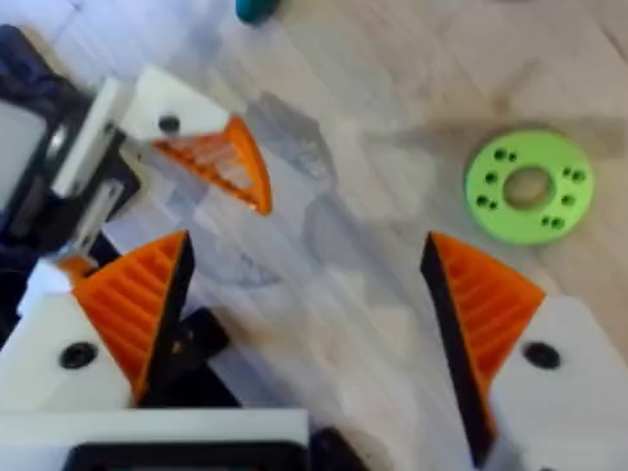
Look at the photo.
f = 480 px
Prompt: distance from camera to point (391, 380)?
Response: 44.9 cm

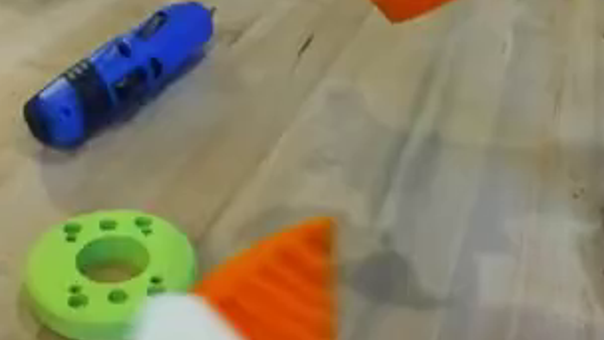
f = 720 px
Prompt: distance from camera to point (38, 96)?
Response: 48.3 cm

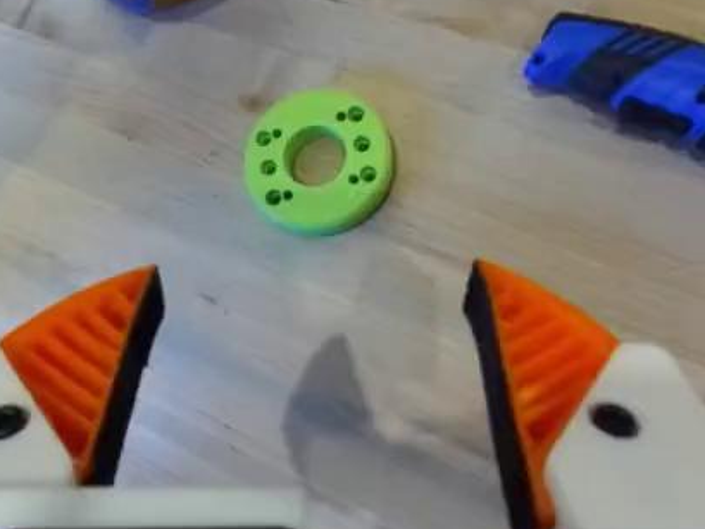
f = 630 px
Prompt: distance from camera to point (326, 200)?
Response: 36.5 cm

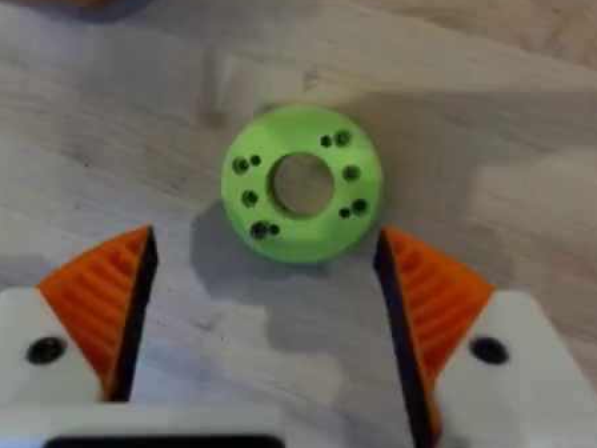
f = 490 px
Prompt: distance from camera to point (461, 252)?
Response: 28.8 cm

